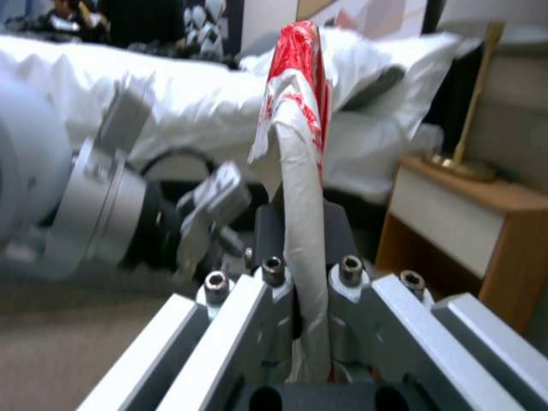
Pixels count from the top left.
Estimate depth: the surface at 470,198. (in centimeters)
Somewhere near 76.4 centimeters.

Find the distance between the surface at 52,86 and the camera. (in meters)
I'd say 0.650 meters.

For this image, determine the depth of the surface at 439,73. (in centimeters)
It's about 105.9 centimeters away.

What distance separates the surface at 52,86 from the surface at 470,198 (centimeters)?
Around 108.6 centimeters, point to point.

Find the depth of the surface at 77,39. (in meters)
Approximately 1.221 meters.

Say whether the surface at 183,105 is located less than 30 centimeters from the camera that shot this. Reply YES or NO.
NO.

